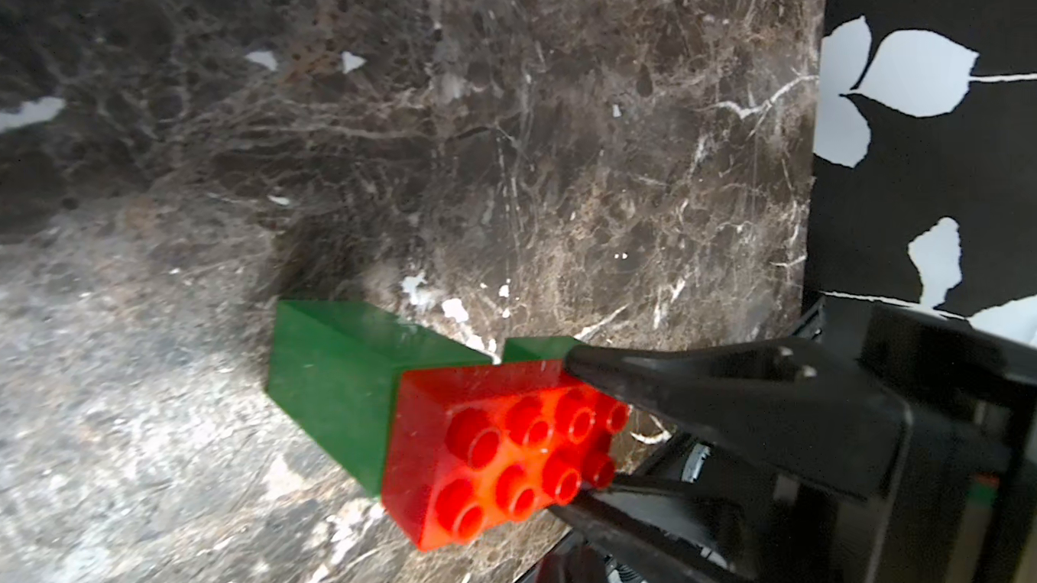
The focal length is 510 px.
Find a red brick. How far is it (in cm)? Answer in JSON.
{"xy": [500, 457], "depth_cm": 10.6}
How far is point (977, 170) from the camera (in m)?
0.491
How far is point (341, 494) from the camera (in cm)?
20.1
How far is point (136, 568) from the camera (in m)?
0.156
